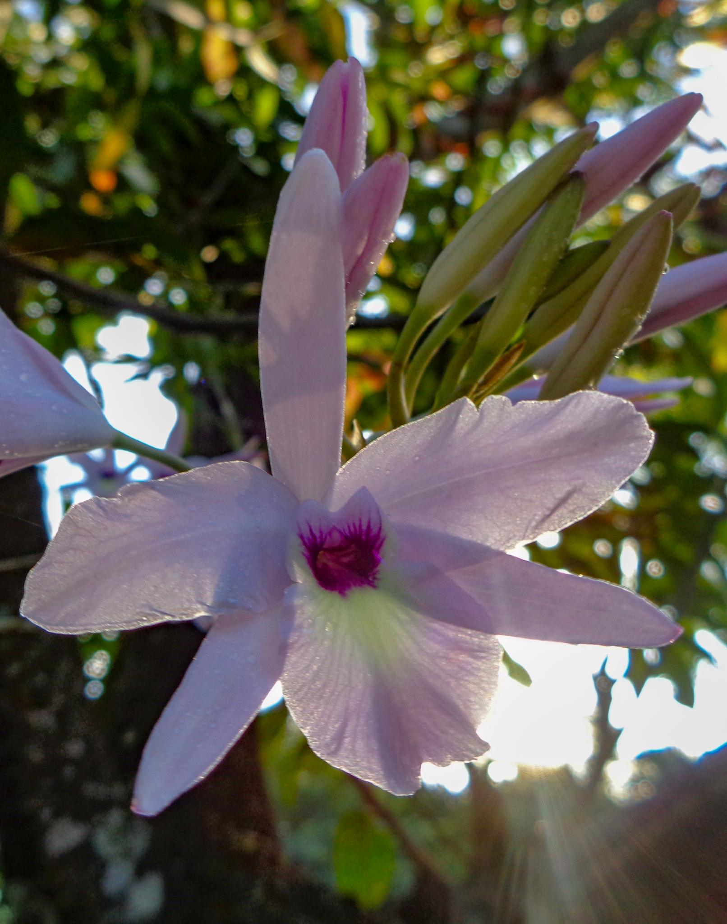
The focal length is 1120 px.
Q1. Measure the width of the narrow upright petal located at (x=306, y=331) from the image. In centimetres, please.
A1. 1.1 centimetres

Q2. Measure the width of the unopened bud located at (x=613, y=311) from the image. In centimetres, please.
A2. 0.8 centimetres

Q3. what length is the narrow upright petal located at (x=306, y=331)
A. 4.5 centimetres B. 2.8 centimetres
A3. A.

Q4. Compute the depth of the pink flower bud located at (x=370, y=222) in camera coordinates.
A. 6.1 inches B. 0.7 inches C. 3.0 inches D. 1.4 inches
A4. A.

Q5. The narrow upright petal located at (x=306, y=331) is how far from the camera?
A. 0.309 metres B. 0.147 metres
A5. B.

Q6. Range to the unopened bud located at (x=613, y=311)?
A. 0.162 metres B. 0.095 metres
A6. A.

